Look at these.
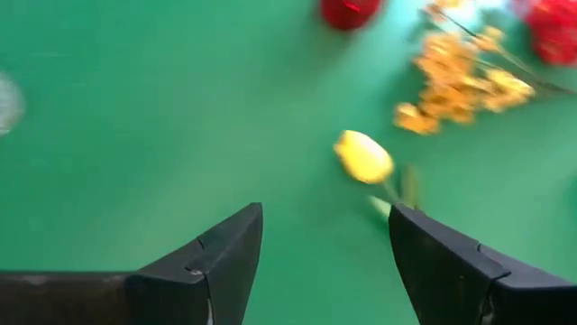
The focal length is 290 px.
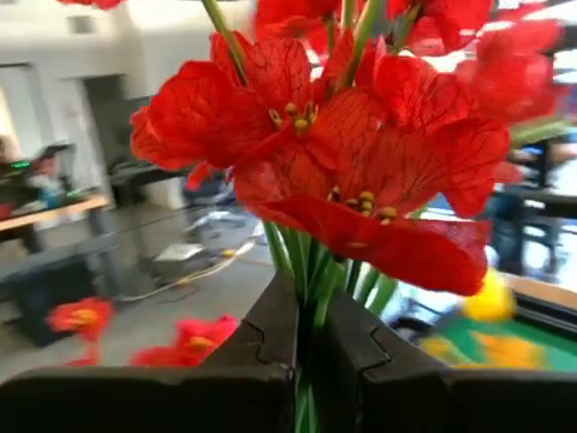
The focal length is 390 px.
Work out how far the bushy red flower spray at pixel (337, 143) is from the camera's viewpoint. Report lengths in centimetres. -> 9.2 centimeters
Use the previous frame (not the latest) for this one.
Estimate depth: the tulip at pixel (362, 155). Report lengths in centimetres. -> 25.7 centimeters
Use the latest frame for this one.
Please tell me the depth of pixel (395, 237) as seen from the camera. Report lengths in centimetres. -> 8.5 centimeters
